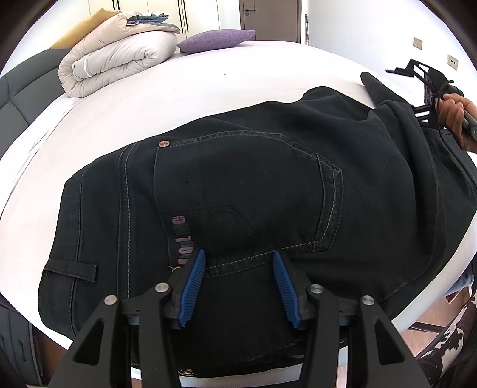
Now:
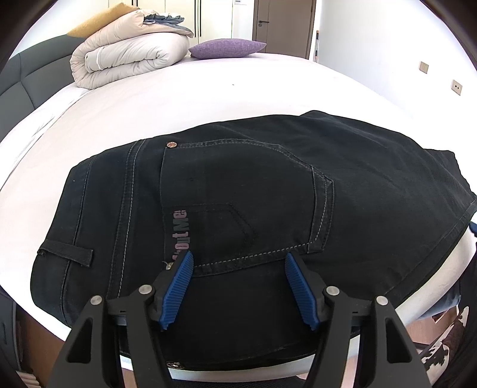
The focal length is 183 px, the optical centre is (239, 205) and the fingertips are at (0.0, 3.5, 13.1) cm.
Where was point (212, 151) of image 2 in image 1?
[206, 147]
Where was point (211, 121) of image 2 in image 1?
[205, 114]
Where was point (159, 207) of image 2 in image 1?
[157, 213]
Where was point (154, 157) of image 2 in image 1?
[146, 159]
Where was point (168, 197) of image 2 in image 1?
[164, 202]
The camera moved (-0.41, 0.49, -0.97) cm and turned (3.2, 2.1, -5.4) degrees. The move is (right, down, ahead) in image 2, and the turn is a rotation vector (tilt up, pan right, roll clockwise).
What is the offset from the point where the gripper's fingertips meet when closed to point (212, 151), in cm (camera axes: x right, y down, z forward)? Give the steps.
Match in image 1: (206, 147)
Lens distortion: small
With the camera's turn undone = (206, 147) rotated by (-3.2, -2.1, 5.4) degrees = (205, 155)
Parallax in x = 205 - 212 = -7 px, too small to triangulate
Depth ≈ 17.8 cm
Right of the camera ≈ -2.8 cm
Down from the camera ≈ -5.5 cm
From the fingertips = (right, down, depth) - fingertips = (-2.8, -5.5, 17.8) - (0.0, 3.5, 13.1) = (-2.8, -9.0, 4.7) cm
Between the fingers? no
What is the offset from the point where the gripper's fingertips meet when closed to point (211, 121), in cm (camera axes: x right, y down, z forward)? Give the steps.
Match in image 1: (205, 114)
Lens distortion: too large to triangulate
Depth ≈ 26.7 cm
Right of the camera ≈ -4.5 cm
Down from the camera ≈ -13.5 cm
From the fingertips = (right, down, depth) - fingertips = (-4.5, -13.5, 26.7) - (0.0, 3.5, 13.1) = (-4.5, -17.0, 13.6) cm
Between the fingers? no
